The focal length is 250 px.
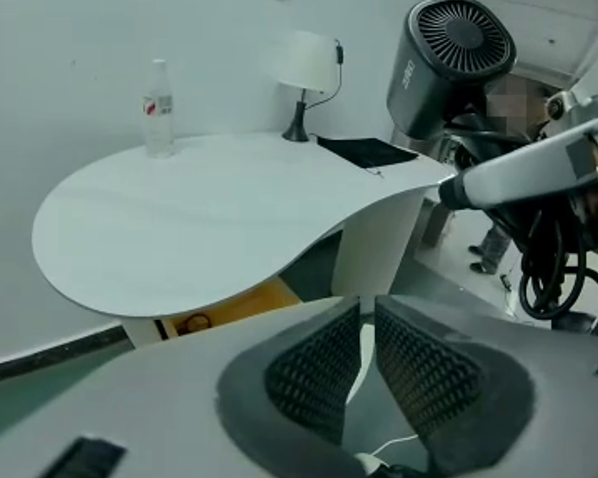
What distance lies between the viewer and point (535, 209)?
10.7 centimetres

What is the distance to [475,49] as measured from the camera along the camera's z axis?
91 millimetres

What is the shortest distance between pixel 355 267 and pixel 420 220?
0.726 metres

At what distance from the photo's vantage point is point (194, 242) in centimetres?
39.4

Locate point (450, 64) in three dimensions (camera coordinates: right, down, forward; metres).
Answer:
(0.080, -0.093, 0.097)

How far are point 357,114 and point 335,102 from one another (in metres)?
0.172

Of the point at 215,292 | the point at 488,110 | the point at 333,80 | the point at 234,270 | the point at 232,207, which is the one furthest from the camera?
the point at 333,80

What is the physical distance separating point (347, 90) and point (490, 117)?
105.1 cm

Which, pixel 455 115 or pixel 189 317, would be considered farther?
pixel 189 317

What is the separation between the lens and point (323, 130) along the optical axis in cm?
104.0

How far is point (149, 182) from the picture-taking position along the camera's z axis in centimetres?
50.8

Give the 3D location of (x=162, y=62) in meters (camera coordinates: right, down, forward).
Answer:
(-0.332, -0.369, 0.467)

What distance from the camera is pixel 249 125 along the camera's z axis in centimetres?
83.7

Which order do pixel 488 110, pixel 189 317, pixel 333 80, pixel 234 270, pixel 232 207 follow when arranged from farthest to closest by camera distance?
pixel 333 80, pixel 189 317, pixel 232 207, pixel 234 270, pixel 488 110

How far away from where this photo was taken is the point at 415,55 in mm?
107

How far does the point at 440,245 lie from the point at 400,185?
176.8cm

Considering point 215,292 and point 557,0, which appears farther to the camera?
point 557,0

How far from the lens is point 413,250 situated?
1.639m

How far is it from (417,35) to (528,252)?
0.154 m

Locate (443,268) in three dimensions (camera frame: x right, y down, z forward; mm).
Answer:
(1147, 291, 1852)

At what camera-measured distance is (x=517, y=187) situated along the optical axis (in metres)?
0.090

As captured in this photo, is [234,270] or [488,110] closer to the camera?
[488,110]

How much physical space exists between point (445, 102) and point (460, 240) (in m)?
2.540
